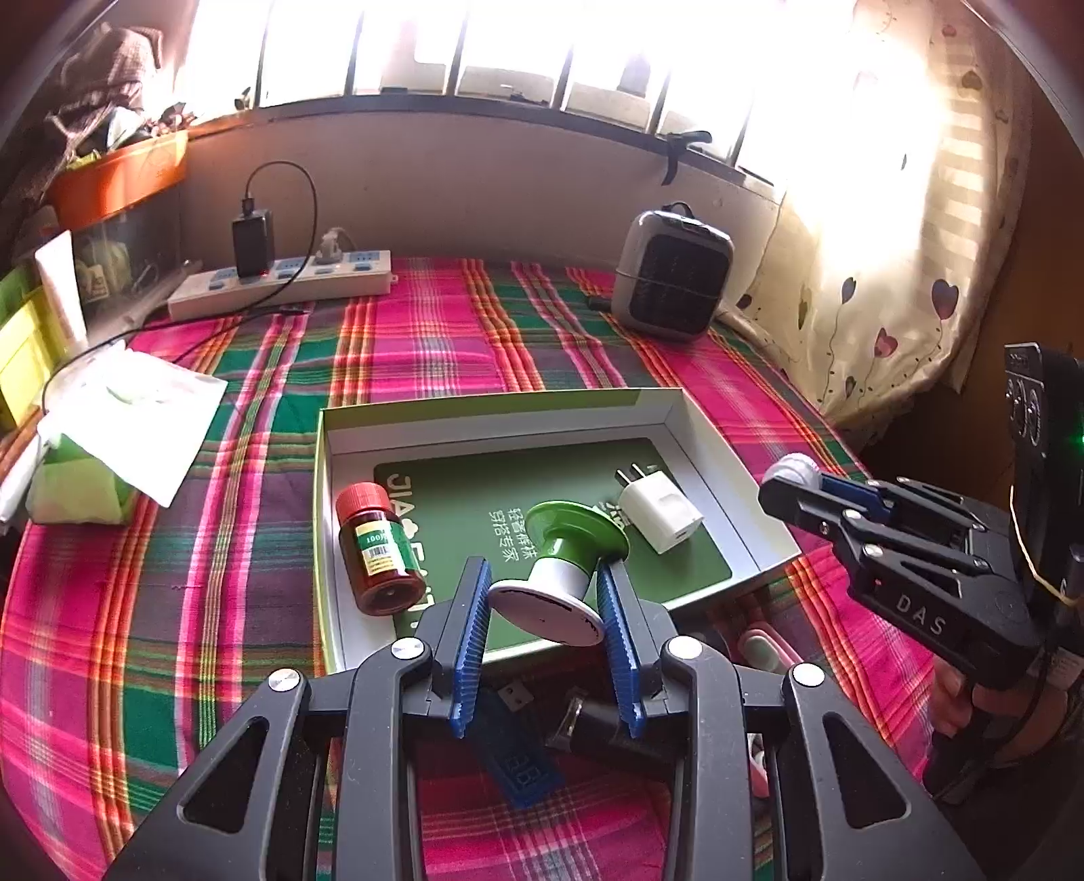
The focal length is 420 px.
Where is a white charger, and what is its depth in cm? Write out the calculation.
Position in the image: (649, 500)
Edges: (631, 522), (675, 484)
Span in the image = sqrt((675 - 631)^2 + (522 - 484)^2) = 58 px
Actual span: about 3.4 cm
Distance from the camera = focal length * actual span / span in the image = 420 * 3.4 / 58 = 24.6 cm
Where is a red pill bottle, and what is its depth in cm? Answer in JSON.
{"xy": [381, 564], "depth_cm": 15.4}
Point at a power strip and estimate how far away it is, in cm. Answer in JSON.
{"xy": [363, 273], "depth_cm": 35.8}
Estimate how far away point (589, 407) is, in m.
0.270
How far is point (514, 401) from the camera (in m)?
0.247
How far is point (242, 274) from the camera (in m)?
0.319
